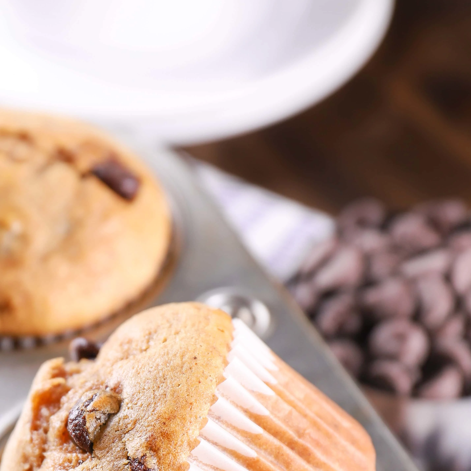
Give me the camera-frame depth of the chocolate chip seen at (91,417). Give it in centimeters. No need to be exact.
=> Approx. 23 cm
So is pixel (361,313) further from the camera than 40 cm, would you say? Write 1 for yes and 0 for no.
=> 0
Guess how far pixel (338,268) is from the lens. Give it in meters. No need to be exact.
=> Approx. 0.34 m
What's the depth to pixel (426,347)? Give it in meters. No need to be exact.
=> Approx. 0.32 m
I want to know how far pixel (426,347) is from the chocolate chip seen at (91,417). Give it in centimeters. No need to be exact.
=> Approx. 12 cm
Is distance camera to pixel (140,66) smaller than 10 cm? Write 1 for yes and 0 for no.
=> 0
